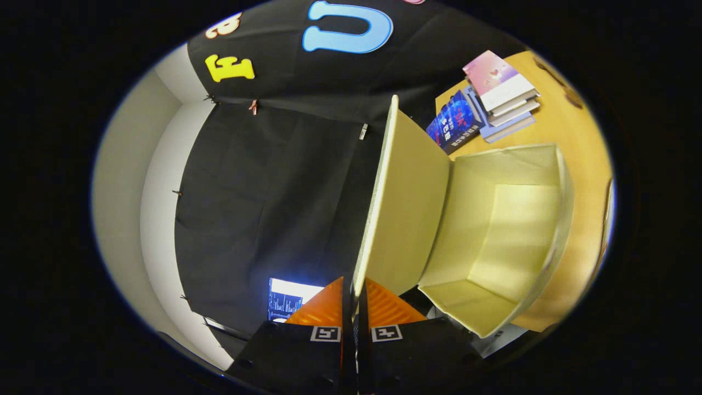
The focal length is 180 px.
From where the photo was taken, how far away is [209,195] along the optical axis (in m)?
0.757

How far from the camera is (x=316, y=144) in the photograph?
869 mm

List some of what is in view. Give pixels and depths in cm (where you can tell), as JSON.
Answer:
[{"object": "storage box", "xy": [493, 230], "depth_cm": 30.7}, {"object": "lit screen", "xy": [288, 299], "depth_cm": 79.4}, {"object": "wooden table", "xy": [581, 126]}, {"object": "dark blue book", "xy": [455, 123], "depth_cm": 41.5}]

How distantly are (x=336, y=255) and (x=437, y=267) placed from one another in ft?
2.272

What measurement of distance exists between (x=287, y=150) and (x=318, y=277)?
0.794 metres

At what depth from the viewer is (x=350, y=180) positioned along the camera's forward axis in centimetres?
91.0

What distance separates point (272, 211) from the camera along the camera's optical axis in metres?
0.836

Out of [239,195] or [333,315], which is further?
[239,195]

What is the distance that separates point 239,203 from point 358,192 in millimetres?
637

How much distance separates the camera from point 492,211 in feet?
1.058

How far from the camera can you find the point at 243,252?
31.82 inches

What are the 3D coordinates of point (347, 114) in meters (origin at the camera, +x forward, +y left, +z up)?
(0.848, 0.041, 0.546)

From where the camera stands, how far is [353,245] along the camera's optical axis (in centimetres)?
92.3

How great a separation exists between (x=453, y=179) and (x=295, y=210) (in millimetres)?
755

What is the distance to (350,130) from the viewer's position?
898 mm

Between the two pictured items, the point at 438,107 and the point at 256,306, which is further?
the point at 256,306

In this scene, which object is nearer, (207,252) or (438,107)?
(438,107)

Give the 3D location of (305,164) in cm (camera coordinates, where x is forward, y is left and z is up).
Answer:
(86.2, 25.4, 22.9)
